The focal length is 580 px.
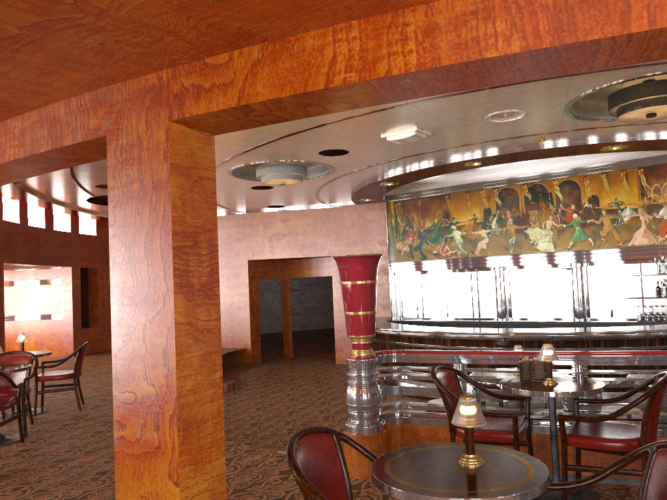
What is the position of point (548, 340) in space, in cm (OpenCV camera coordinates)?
(290, 111, 779)

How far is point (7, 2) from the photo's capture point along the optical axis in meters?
1.63

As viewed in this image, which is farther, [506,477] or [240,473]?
[240,473]

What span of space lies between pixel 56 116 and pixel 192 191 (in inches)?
30.4

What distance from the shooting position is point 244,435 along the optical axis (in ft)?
23.3

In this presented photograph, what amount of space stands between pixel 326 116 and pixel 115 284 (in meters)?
4.30

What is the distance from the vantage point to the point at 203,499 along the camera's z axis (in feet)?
7.25

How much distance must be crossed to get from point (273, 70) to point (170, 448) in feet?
4.61

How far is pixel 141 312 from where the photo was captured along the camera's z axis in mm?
2212

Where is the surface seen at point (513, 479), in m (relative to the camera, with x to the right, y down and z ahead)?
(0.62, 0.76, 1.98)

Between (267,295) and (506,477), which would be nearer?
(506,477)

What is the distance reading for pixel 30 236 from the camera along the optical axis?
1165cm

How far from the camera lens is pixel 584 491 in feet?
12.2

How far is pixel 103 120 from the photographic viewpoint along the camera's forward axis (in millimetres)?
2336

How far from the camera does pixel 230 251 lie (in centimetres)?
1374

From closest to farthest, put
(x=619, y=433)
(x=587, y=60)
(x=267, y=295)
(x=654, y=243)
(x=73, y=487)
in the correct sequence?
(x=587, y=60) < (x=619, y=433) < (x=73, y=487) < (x=654, y=243) < (x=267, y=295)

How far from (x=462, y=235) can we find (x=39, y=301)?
9.75 m

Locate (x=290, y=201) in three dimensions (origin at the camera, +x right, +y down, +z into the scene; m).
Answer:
(-0.91, -1.21, 12.32)

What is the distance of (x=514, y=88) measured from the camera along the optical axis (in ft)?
18.1

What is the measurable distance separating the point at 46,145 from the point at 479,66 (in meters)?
1.87

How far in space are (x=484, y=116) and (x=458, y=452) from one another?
4910mm

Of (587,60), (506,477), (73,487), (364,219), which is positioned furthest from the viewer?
(364,219)
